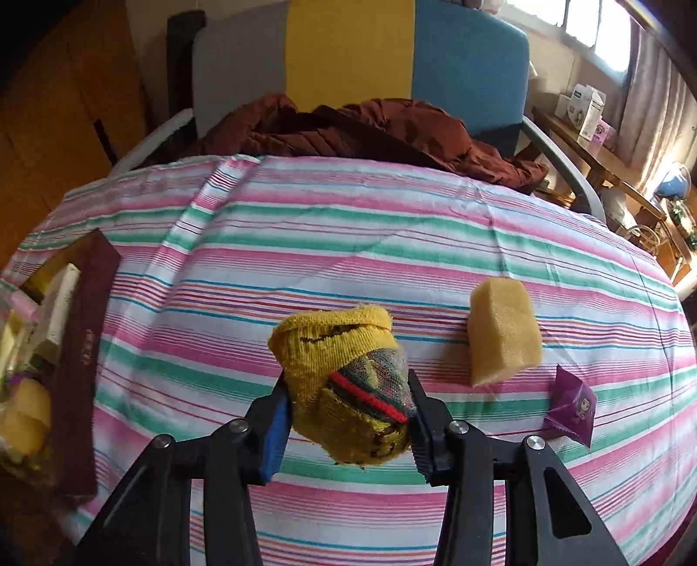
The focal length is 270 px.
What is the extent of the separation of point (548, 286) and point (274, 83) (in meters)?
0.887

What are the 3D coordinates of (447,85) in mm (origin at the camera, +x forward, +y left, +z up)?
(541, -290, 637)

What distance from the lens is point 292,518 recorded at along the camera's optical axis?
123 millimetres

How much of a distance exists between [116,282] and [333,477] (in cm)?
29.4

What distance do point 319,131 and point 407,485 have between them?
47.3 centimetres

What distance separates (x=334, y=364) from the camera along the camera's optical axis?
0.317ft

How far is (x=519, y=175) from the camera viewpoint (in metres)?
0.375

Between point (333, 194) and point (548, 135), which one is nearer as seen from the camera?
point (333, 194)

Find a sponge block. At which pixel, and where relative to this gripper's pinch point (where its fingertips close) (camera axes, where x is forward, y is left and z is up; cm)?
(502, 331), offset (0.6, -8.9, 2.2)

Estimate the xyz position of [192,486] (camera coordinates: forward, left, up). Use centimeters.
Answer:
(12.7, 10.3, -12.1)

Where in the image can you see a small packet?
(573, 408)

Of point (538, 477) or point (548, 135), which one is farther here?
point (548, 135)

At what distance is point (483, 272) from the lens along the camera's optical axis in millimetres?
226

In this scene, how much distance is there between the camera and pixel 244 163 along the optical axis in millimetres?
328

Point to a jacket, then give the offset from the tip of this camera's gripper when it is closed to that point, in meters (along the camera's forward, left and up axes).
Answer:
(370,131), offset (0.231, -0.035, 0.313)

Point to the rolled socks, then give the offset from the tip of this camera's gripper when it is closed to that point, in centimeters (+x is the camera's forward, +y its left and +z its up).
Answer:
(349, 384), offset (-3.9, 0.0, 0.9)

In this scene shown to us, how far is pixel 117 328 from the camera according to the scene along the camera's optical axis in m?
0.186

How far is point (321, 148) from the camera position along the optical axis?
0.385 m

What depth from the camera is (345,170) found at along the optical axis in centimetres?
30.4

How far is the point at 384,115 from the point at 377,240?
297 mm

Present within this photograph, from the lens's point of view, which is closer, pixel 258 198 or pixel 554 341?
pixel 554 341
